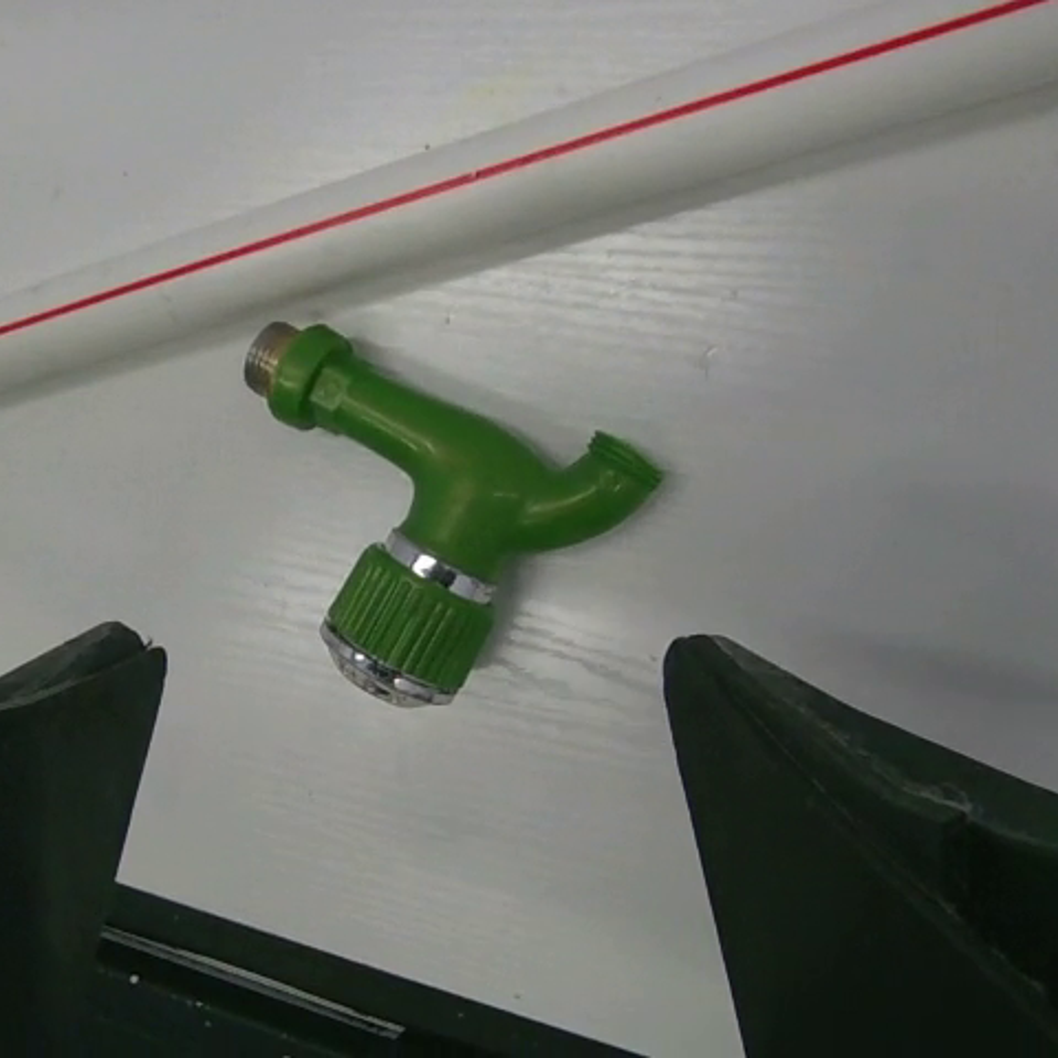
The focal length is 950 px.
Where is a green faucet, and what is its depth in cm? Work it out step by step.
Position in the image: (505, 505)
Edge pixels: (353, 682), (457, 408)
Span in pixels = √((457 - 353)² + (682 - 408)²) = 293 px
Physical span ≈ 7.2 cm
Distance from the camera = focal length · physical span / span in pixels = 950 · 7.2 / 293 = 23.3 cm
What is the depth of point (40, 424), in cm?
29.7
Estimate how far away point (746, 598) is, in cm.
23.6
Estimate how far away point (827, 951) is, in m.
0.09
